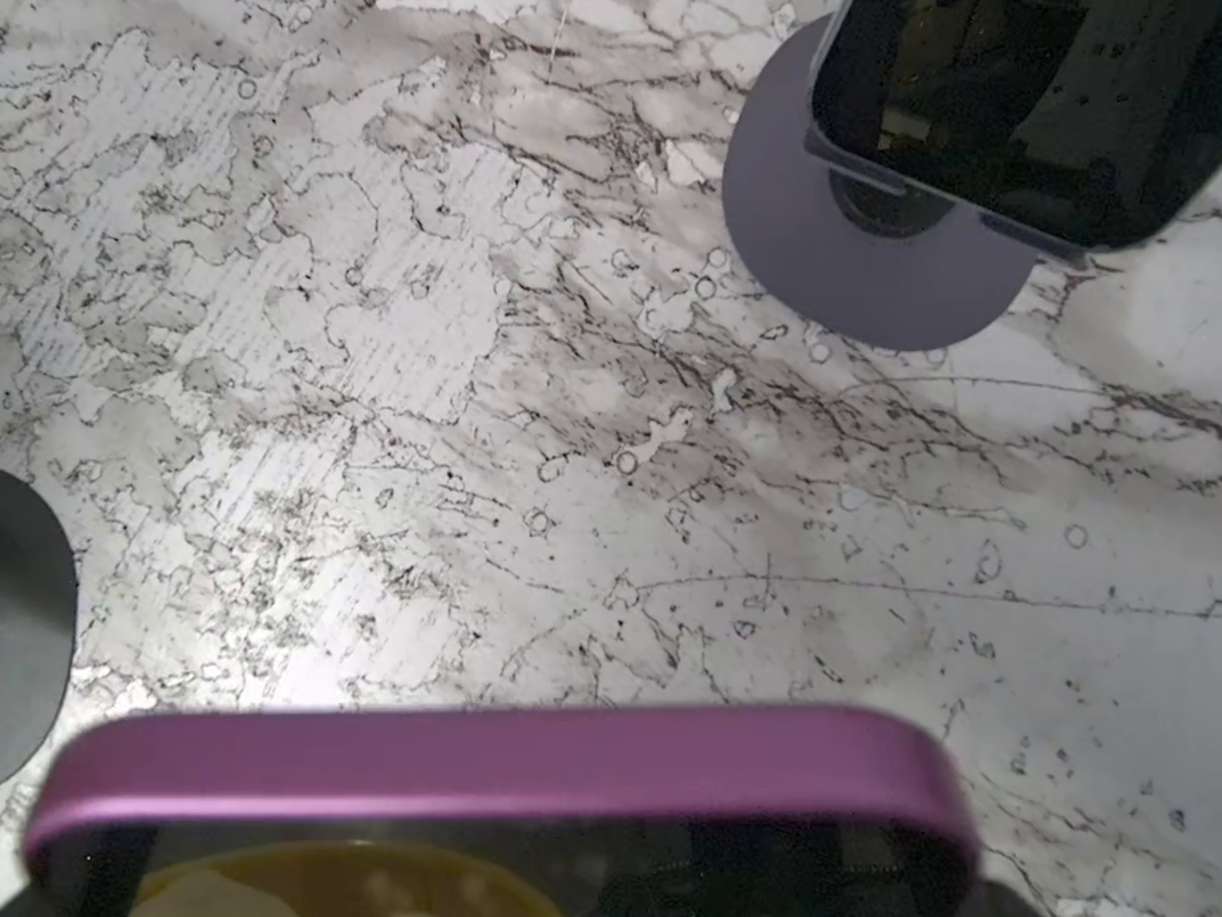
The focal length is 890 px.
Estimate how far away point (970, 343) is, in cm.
22.9
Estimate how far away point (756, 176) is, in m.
0.24
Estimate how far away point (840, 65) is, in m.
0.17
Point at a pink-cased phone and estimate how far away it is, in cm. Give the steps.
Position in the image: (156, 760)
Opposite edges: (44, 786), (956, 783)
Size in pixels = √((956 − 44)² + (786 − 783)²) = 912 px
Actual size ≈ 6.5 cm
Depth = focal length × actual size / size in pixels = 890 × 6.5 / 912 = 6.3 cm
